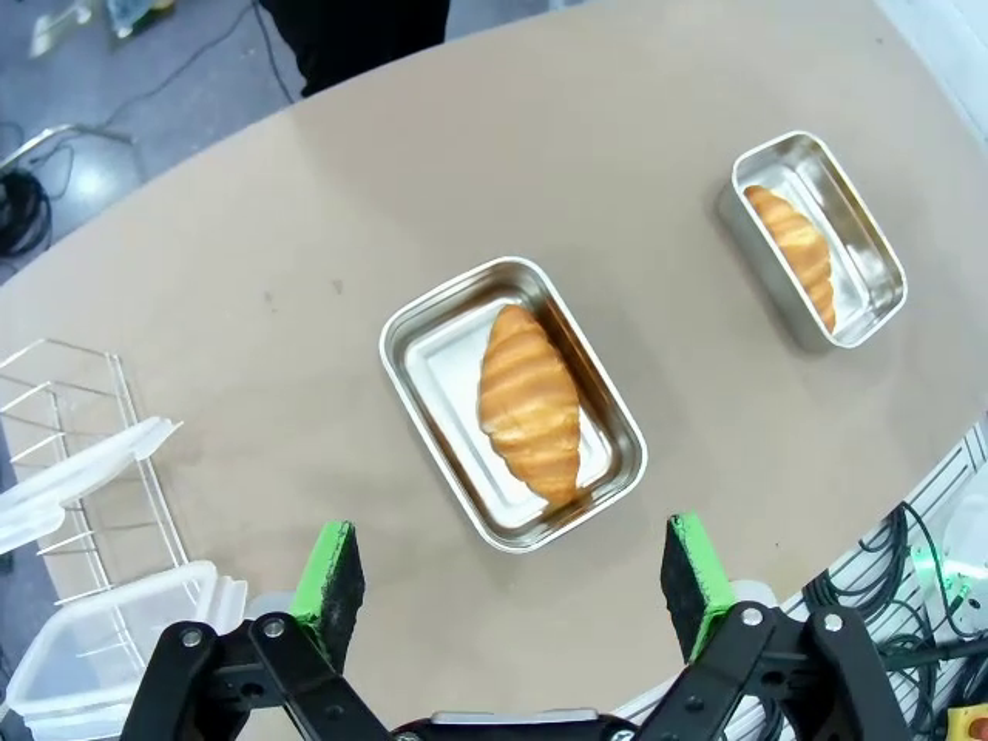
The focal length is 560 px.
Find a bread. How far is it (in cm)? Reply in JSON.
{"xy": [530, 402], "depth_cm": 37.6}
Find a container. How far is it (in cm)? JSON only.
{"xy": [794, 165], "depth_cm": 46.8}
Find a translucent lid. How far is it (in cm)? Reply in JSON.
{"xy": [87, 656], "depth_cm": 33.0}
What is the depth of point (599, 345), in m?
0.431
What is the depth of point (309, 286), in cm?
42.6
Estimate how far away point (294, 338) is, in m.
0.419
